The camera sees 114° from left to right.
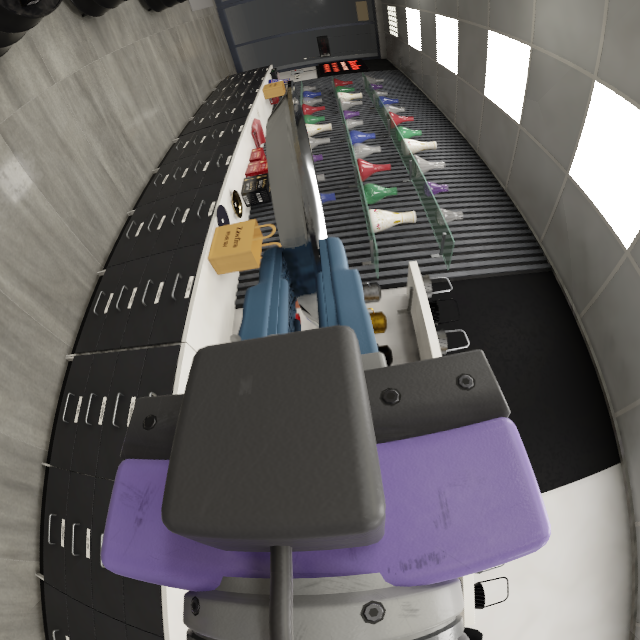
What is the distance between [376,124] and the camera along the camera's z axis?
9.436 ft

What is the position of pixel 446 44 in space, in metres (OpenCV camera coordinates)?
(1.251, -2.726, 2.190)

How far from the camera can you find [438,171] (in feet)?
7.563

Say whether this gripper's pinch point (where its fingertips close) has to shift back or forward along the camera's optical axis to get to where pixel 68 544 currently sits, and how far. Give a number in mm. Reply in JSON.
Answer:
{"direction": "forward", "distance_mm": 674}

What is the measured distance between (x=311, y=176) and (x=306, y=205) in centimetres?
15.5

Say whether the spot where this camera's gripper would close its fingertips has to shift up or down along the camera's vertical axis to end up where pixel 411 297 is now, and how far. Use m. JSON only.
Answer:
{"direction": "up", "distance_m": 0.087}

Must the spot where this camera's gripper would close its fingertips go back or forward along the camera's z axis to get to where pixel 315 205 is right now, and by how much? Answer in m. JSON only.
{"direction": "forward", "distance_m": 0.108}

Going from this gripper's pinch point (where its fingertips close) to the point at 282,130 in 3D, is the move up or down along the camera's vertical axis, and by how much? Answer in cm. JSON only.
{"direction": "up", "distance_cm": 5.7}

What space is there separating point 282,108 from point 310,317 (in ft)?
0.354

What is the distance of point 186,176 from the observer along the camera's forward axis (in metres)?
2.085

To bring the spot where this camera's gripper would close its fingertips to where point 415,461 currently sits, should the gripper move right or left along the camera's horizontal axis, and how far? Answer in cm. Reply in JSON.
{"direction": "right", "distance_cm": 2.5}

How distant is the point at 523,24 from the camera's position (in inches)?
42.31

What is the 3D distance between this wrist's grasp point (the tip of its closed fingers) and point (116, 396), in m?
1.401

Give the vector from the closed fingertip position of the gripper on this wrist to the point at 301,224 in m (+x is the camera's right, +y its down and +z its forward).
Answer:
(-0.001, -0.012, -0.031)

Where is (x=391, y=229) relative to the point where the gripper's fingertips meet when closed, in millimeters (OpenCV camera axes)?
(469, -559, 1840)

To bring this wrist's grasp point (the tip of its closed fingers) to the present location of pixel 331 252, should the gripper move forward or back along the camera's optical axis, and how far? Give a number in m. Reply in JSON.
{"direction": "back", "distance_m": 0.022}

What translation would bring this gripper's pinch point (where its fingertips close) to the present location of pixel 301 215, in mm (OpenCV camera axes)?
(-1, -15, -33)

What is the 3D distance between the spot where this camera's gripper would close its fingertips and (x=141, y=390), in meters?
1.304

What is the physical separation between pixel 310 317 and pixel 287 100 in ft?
0.359

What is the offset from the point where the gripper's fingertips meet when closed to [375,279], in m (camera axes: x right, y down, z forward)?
(0.324, -0.206, 1.662)
